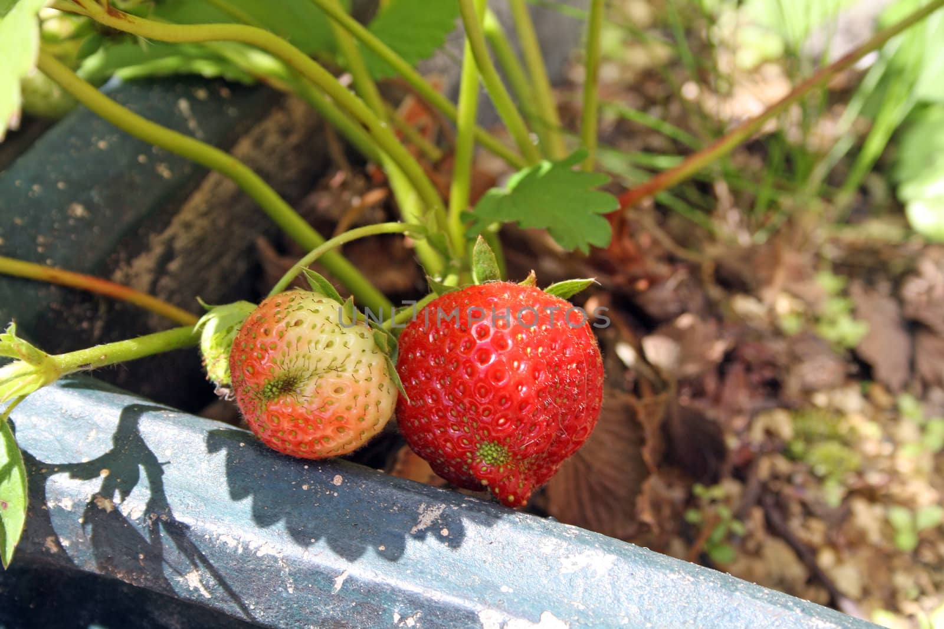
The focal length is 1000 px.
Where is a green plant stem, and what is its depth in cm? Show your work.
Position in the image: (219, 166)
Endpoints: (41, 53), (389, 302)
Apparent size = √((389 − 41)² + (302 − 53)²) = 428 px
True size ≈ 7.8 cm
Depth = focal length × true size / apparent size = 1000 × 7.8 / 428 = 18.2 cm
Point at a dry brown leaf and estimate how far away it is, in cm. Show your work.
Position in the image: (604, 473)
Endpoints: (585, 528), (629, 396)
Apparent size = √((629 − 585)² + (528 − 396)²) = 139 px
True size ≈ 2.8 cm
Depth = focal length × true size / apparent size = 1000 × 2.8 / 139 = 20.1 cm
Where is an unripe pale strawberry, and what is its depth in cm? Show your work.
Position in the image: (311, 377)
Endpoints: (252, 313), (367, 440)
Apparent size = √((367 − 252)² + (440 − 313)²) = 171 px
True size ≈ 2.5 cm
Depth = focal length × true size / apparent size = 1000 × 2.5 / 171 = 14.6 cm
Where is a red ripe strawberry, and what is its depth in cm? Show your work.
Position in the image: (498, 386)
Endpoints: (481, 487), (515, 284)
Apparent size = √((515 − 481)² + (487 − 284)²) = 206 px
True size ≈ 3.1 cm
Depth = focal length × true size / apparent size = 1000 × 3.1 / 206 = 15.0 cm
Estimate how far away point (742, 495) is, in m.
0.23
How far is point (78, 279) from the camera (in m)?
0.18
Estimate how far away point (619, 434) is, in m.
0.21
